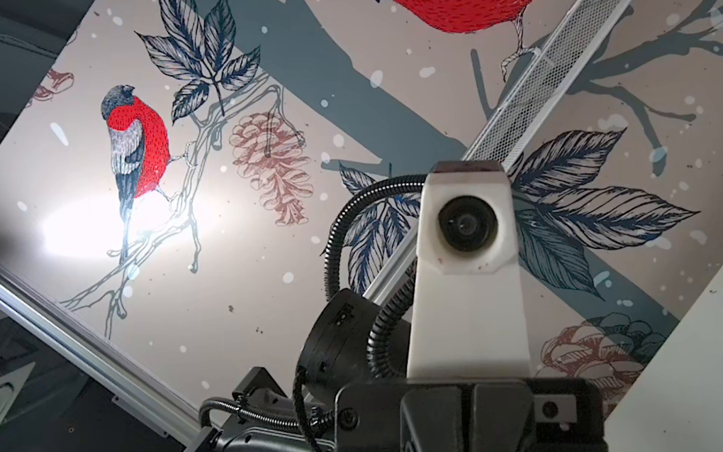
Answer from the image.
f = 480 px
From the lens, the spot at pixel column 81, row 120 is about 805 millimetres away.
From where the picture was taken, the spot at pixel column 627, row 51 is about 649 millimetres away.
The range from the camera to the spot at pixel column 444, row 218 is 168 millimetres.
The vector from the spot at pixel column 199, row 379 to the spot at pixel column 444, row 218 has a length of 723 millimetres.
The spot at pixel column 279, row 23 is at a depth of 739 millimetres.
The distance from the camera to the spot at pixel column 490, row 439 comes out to 137 millimetres.
